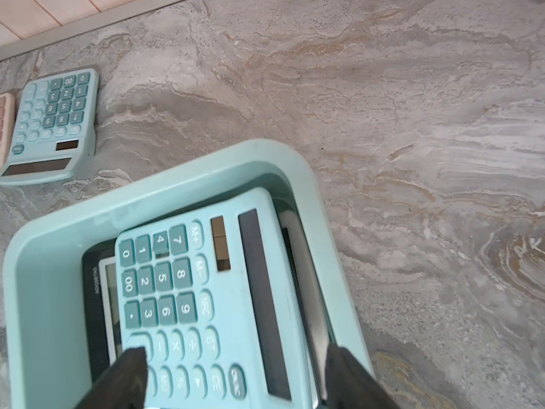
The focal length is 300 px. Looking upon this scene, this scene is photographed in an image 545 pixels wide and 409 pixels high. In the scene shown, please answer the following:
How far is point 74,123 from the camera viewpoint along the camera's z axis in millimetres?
338

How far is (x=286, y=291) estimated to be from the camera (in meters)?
0.17

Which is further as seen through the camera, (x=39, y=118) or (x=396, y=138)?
(x=39, y=118)

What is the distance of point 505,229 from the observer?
10.99 inches

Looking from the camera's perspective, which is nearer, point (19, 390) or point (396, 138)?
point (19, 390)

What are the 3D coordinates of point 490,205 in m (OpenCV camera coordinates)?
(0.185, 0.000, 0.282)

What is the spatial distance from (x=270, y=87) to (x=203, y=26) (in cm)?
11.7

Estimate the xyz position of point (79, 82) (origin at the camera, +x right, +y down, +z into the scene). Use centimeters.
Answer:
(-24.7, -14.5, 35.0)

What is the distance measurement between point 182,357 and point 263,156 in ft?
0.44

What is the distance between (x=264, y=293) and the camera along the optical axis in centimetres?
17.8

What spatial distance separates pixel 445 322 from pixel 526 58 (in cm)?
22.8

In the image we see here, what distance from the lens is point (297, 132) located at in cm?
31.7

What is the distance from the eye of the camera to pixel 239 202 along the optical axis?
187 millimetres

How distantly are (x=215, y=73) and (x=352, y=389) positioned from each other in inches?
13.04

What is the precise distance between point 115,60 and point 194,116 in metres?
0.14

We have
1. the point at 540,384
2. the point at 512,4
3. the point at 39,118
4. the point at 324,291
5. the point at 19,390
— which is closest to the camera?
the point at 324,291

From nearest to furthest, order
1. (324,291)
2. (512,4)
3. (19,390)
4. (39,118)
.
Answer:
1. (324,291)
2. (19,390)
3. (512,4)
4. (39,118)

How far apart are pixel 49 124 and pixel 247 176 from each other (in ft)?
1.05

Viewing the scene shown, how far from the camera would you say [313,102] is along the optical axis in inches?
12.48

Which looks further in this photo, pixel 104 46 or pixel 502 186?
pixel 104 46

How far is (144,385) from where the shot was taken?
0.304 ft

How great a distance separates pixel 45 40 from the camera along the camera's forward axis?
399 millimetres

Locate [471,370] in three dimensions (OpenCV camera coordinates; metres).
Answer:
(0.161, 0.127, 0.273)
